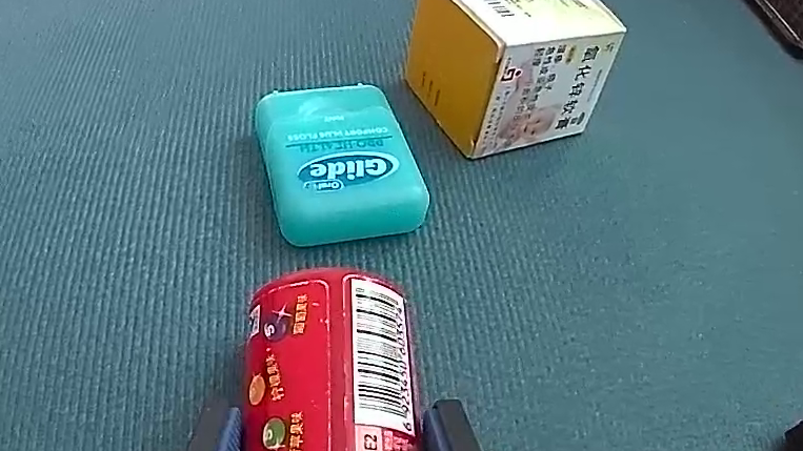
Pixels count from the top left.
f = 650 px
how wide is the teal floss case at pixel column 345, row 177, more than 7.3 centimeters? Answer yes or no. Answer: no
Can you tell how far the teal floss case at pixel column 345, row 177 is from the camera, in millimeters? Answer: about 164 millimeters
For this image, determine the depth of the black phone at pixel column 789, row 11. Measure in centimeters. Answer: about 29.7 centimeters
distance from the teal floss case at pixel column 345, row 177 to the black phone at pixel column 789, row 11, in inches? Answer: about 13.0 inches
